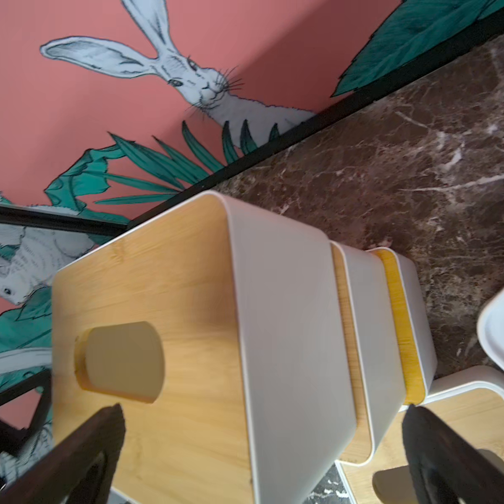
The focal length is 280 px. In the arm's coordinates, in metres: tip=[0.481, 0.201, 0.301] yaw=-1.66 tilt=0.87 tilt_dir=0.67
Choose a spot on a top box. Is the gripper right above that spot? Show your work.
Top box: pixel (191, 305)
Where the gripper would land: (284, 408)
Gap right in the picture ≈ -0.034 m
Gap up in the picture ≈ 0.036 m
Picture right, in the arm's axes = (cos(yaw), sin(yaw)) = (cos(-1.66), sin(-1.66)) = (-0.089, -0.996)
Picture up, in the arm's axes = (-sin(yaw), cos(yaw)) = (0.996, -0.089)
Move = gap right × picture right + gap up × picture up = -0.034 × (-0.089, -0.996) + 0.036 × (0.996, -0.089) = (0.039, 0.031) m
Goal = tip + move = (0.481, 0.201) + (0.039, 0.031) = (0.520, 0.232) m
Length of the move = √(0.039² + 0.031²) = 0.050 m
Lined up (within 0.02 m)? 0.050 ≥ 0.02, so no
